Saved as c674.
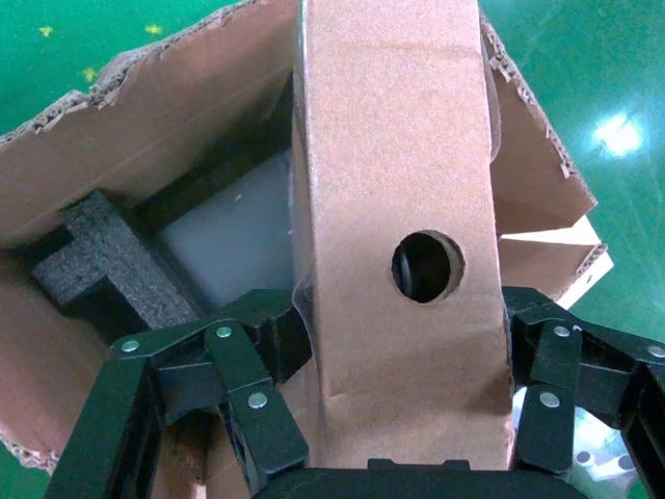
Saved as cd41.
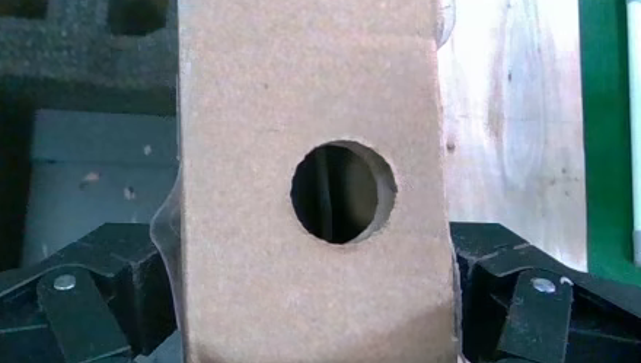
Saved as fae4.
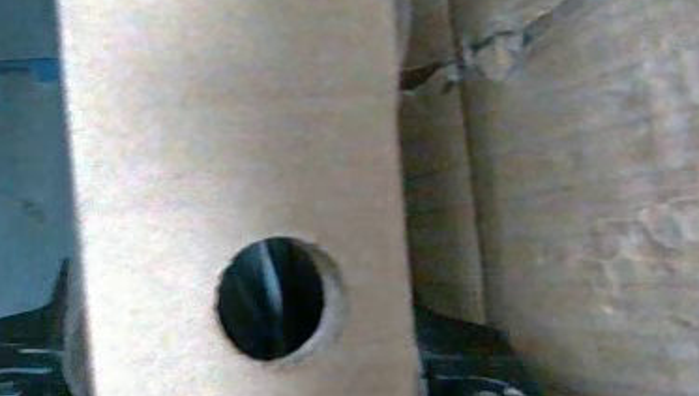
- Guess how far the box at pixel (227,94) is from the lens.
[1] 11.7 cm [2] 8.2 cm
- 1
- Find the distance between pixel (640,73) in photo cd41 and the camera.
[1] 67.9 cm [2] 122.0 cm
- 2
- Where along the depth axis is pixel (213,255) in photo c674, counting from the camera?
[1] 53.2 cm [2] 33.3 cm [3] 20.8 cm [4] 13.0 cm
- 1
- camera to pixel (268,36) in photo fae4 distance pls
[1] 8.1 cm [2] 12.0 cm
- 2
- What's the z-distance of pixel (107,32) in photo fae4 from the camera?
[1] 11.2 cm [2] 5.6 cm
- 1
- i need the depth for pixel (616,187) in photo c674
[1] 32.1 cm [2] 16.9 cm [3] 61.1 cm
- 3
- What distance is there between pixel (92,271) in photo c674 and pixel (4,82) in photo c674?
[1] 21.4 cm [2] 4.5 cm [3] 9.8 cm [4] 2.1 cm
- 1
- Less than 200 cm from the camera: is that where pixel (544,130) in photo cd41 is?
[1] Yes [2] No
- 1
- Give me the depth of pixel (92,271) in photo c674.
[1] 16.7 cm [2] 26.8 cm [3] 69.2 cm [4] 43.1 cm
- 4
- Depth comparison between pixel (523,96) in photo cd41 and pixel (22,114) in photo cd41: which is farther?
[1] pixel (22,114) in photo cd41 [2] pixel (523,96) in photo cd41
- 2
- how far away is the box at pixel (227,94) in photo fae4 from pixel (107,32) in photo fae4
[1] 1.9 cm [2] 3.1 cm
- 1
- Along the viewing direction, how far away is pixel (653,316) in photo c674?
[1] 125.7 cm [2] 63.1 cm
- 2
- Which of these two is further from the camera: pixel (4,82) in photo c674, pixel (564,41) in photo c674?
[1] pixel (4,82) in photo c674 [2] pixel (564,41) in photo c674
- 2
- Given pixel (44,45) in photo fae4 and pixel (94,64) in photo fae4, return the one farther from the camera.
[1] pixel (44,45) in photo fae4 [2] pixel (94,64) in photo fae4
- 1
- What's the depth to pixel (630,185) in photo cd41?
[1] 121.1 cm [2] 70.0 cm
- 1
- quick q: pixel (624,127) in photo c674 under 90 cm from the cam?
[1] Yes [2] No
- 1
